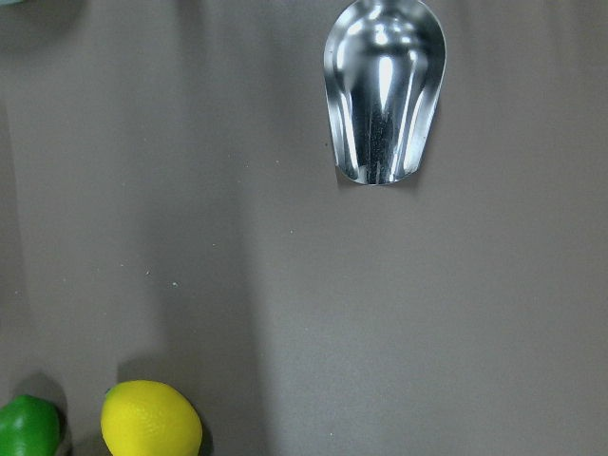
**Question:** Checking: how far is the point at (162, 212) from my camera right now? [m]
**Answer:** 0.394 metres

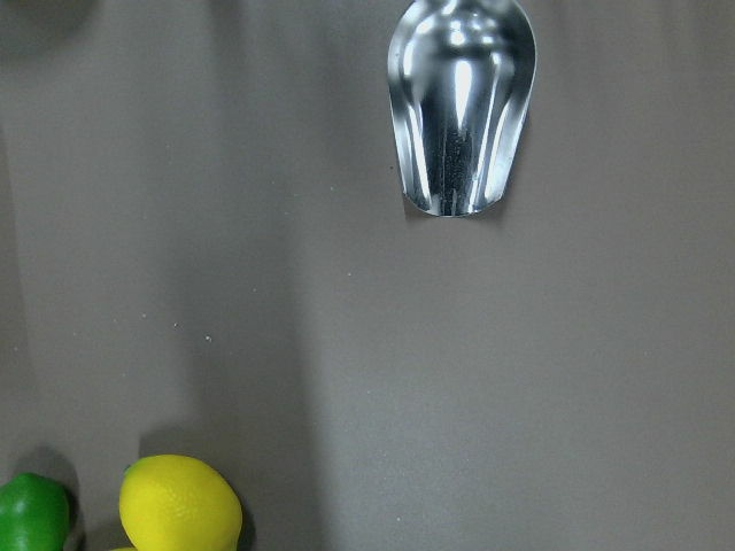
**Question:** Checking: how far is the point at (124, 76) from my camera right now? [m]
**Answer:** 0.393 metres

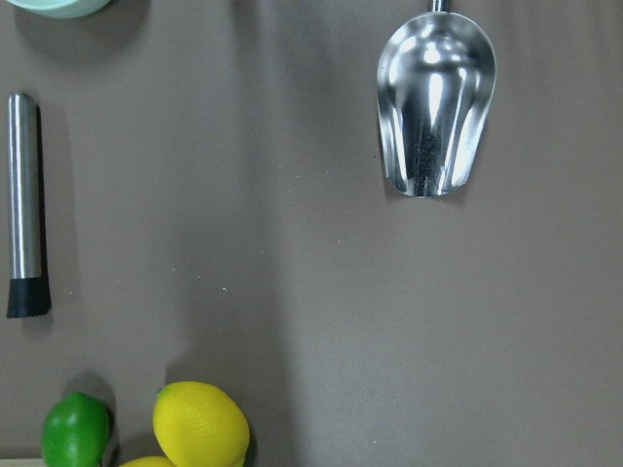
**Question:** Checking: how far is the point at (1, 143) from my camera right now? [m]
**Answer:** 0.434 metres

